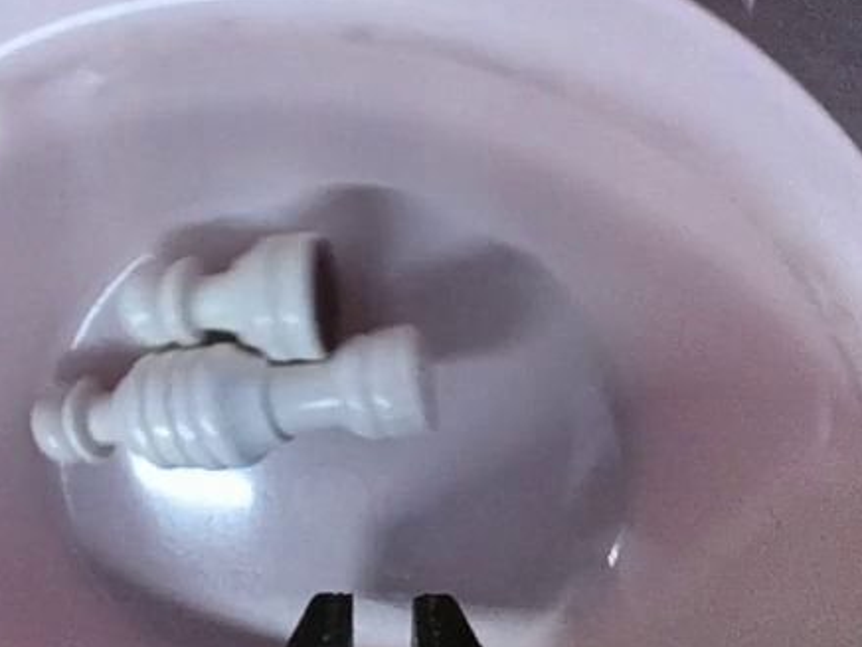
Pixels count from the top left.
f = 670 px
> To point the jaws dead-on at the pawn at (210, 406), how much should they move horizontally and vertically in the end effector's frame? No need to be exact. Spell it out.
left: two centimetres and up: four centimetres
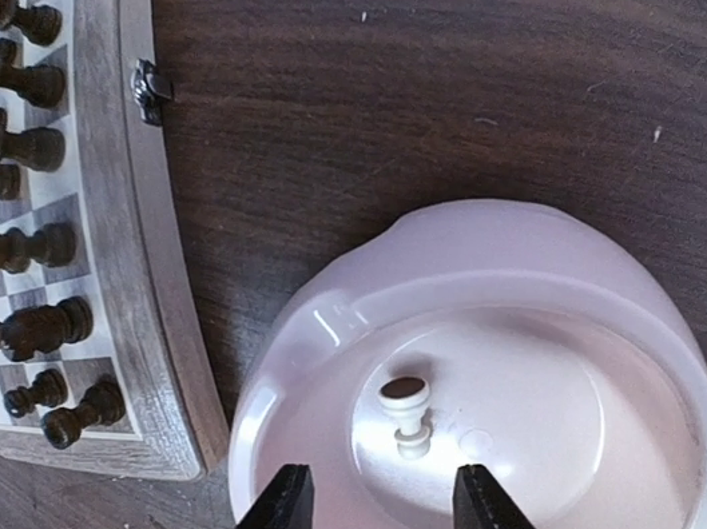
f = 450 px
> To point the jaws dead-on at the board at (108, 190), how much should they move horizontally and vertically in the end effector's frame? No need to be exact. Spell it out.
left: nine centimetres and up: five centimetres
